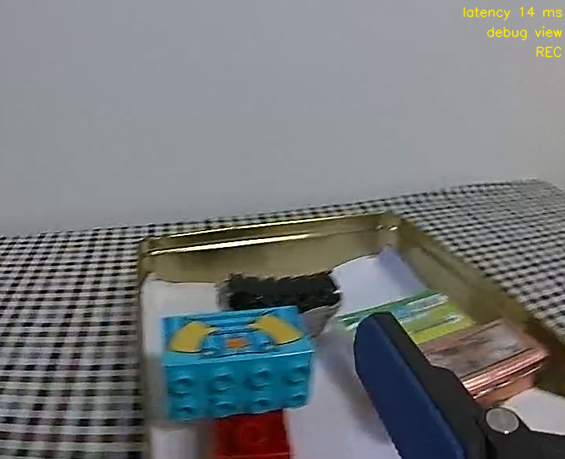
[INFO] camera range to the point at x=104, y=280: 366 mm
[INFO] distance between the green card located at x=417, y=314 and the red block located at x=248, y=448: 127 mm
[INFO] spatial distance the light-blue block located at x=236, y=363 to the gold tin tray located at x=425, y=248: 184 mm
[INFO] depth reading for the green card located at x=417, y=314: 274 mm
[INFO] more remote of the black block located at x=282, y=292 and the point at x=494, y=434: The black block located at x=282, y=292
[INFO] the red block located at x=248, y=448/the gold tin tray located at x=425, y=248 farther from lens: The gold tin tray
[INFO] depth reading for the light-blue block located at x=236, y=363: 197 mm
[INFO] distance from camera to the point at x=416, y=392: 90 mm
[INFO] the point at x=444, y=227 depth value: 464 mm
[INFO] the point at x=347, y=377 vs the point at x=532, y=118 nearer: The point at x=347, y=377
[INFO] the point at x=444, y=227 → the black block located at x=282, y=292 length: 253 mm
